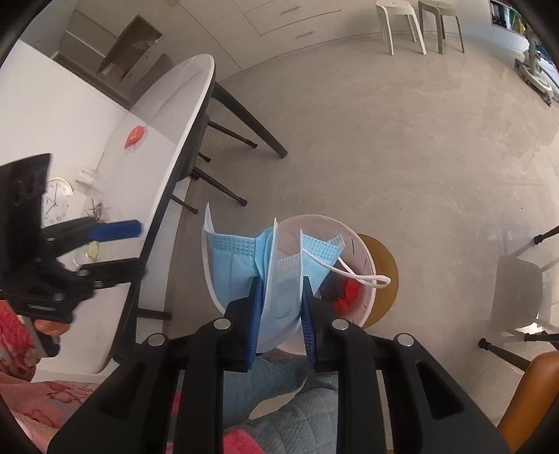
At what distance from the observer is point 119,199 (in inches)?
14.21

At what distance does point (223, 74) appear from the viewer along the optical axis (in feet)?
6.08

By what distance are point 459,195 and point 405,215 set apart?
28.4 cm

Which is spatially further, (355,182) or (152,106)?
(355,182)

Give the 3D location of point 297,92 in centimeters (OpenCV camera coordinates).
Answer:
(13.1, -98.9, 131.5)

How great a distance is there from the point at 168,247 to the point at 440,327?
163.8 centimetres

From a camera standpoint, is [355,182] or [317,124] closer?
[355,182]

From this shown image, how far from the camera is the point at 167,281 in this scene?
1348mm

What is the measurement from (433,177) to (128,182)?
1.07 metres

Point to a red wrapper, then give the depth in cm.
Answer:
(134, 136), 43.2 cm

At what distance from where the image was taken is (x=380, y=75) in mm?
1035

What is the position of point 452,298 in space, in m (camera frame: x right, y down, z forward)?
(0.652, 0.255, 0.583)

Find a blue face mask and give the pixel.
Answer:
[241,258]

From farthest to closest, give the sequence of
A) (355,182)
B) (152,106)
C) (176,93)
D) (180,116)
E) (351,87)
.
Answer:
(351,87)
(355,182)
(152,106)
(176,93)
(180,116)

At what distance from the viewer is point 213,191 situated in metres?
1.36

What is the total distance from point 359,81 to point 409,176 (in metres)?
0.80

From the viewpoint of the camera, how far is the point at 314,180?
1.02 m

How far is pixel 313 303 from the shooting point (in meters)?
0.09

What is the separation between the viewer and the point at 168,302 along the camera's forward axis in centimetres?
129.0
